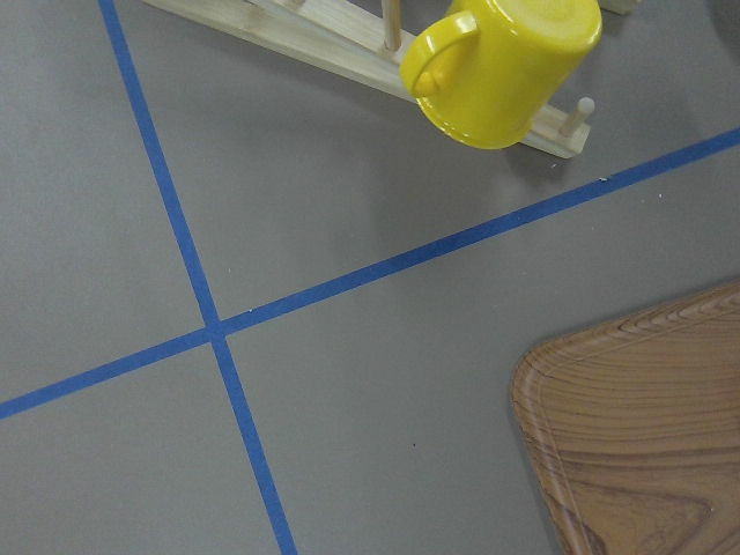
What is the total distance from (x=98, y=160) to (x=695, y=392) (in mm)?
405

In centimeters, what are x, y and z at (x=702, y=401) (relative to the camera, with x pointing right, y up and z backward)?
(19.3, -7.1, -31.1)

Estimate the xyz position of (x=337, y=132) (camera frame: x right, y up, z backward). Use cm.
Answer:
(-2.2, 9.7, -35.2)

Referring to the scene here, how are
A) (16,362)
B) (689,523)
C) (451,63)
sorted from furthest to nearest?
(16,362), (689,523), (451,63)

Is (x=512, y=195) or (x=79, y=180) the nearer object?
(x=512, y=195)

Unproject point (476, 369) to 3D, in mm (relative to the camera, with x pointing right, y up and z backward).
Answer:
(67, -56, -336)

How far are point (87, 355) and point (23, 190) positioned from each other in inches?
4.83

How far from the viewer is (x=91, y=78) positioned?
36.8 cm

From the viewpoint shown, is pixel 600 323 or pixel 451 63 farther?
pixel 600 323

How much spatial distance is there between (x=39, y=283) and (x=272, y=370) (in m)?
0.17

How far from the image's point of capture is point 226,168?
1.170 ft

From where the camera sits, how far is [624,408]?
1.031 feet

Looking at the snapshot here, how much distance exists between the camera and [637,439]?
31.2 cm

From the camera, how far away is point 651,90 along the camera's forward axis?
1.113 feet

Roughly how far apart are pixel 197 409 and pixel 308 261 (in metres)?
0.12

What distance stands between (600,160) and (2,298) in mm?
406

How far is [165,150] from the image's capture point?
36.1 cm

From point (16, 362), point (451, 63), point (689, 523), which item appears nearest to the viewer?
point (451, 63)

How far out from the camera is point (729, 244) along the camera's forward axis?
329mm

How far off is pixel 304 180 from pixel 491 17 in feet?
0.53

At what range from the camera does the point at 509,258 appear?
33.9 centimetres

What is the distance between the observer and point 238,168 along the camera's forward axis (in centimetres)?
35.6
